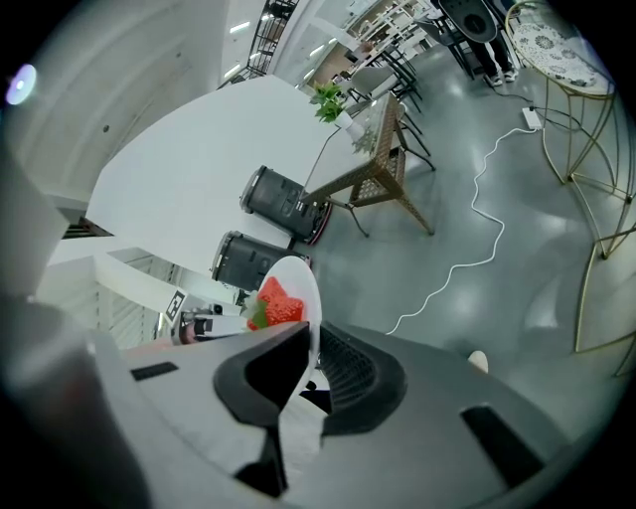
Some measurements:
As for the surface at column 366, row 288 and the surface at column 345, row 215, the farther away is the surface at column 345, row 215.
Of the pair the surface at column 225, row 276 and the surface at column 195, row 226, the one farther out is the surface at column 195, row 226.
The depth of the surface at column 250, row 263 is 1.50 m.
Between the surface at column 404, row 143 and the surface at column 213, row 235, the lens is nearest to the surface at column 404, row 143.
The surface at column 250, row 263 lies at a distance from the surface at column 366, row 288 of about 1.16 m.
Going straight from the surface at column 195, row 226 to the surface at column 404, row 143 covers 2.43 m.
